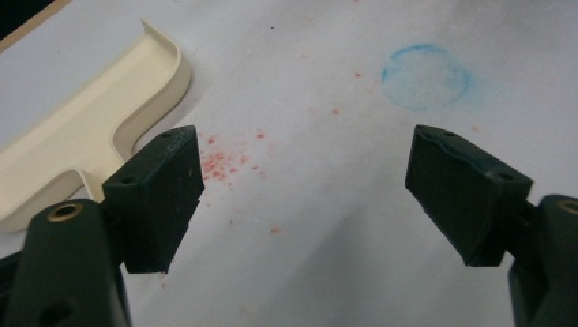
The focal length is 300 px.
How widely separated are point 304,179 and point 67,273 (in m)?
0.113

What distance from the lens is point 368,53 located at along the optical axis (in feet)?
0.601

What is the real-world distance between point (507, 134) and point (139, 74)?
0.249 meters

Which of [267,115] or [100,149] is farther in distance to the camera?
[100,149]

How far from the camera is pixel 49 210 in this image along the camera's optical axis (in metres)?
0.070

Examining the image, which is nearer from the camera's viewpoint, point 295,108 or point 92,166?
point 295,108

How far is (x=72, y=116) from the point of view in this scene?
23.2 centimetres

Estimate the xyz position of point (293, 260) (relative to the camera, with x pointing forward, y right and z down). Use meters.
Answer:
(0.136, 0.003, 0.045)

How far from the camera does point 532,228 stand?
6.7 centimetres

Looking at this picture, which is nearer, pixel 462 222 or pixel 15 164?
pixel 462 222

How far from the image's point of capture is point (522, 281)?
6.6 centimetres

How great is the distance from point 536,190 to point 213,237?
0.149 metres

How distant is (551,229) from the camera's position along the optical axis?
0.061 m

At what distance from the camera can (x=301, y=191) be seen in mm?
151

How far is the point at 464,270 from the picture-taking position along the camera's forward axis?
0.117 metres

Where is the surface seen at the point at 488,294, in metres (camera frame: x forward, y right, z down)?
(0.111, 0.076, 0.050)

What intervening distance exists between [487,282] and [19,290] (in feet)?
0.460
